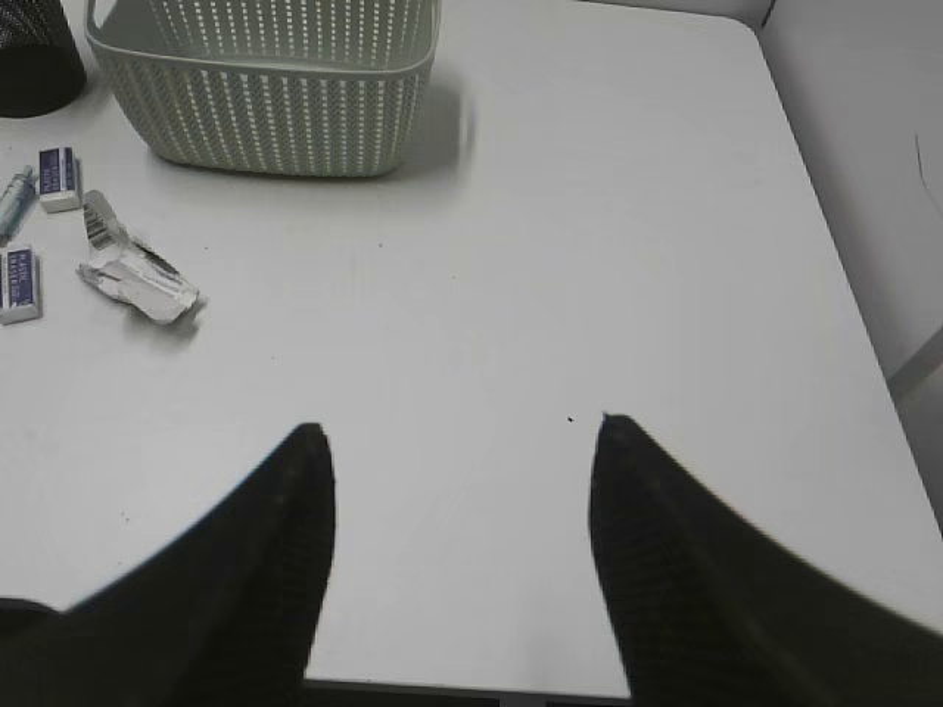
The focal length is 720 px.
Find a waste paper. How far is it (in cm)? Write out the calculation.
Location: (137, 271)
Edge pixels: (99, 292), (146, 246)
Size in the image = √((146 - 99)² + (292 - 246)²) = 66 px
Actual size ≈ 3.6 cm
Depth = focal length · actual size / size in the image = 720 · 3.6 / 66 = 39.3 cm
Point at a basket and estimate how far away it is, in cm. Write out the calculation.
Location: (267, 81)
Edge pixels: (112, 89), (423, 89)
Size in the image = 423 - 112 = 311 px
Actual size ≈ 18.3 cm
Depth = focal length · actual size / size in the image = 720 · 18.3 / 311 = 42.4 cm
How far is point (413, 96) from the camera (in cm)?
43.8
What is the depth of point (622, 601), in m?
0.105
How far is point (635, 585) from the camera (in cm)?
9.8
